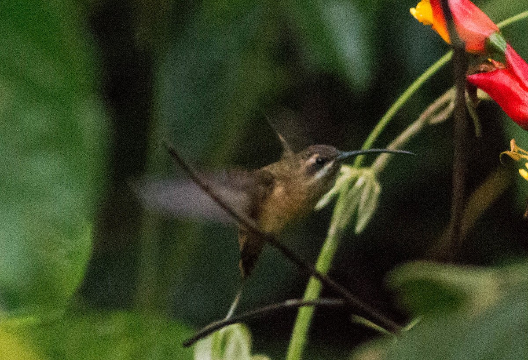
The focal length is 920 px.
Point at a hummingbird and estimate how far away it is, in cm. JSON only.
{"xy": [256, 193], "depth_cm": 38.9}
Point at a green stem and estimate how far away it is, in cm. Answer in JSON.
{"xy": [401, 104], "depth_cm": 39.5}
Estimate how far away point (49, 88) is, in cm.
42.6
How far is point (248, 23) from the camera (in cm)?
51.0
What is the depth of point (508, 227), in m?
0.522
